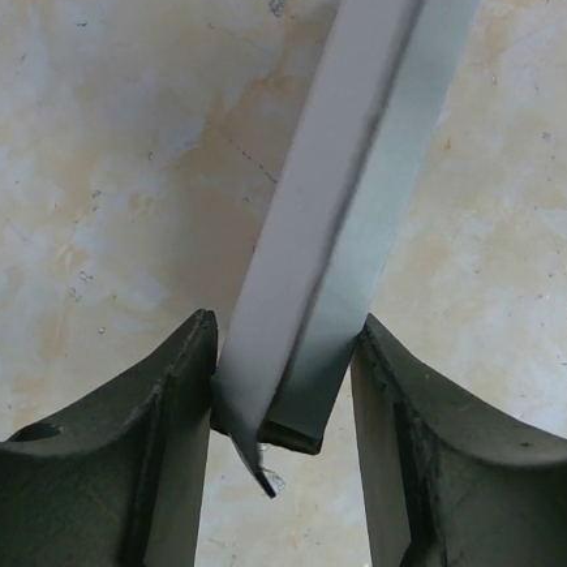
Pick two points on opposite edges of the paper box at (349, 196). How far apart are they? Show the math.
Physical size ≈ 2.9 cm
Edges: (281, 173), (402, 215)
Apparent size = √((402 − 281)² + (215 − 173)²) = 128 px
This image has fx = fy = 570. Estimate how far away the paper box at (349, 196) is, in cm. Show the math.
Distance from the camera = focal length × physical size / apparent size = 570 × 2.9 / 128 = 12.9 cm
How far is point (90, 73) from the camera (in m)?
0.186
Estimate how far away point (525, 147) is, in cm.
21.1
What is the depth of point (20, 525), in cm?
4.7
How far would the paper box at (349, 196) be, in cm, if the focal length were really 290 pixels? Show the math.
Distance from the camera = focal length × physical size / apparent size = 290 × 2.9 / 128 = 6.6 cm
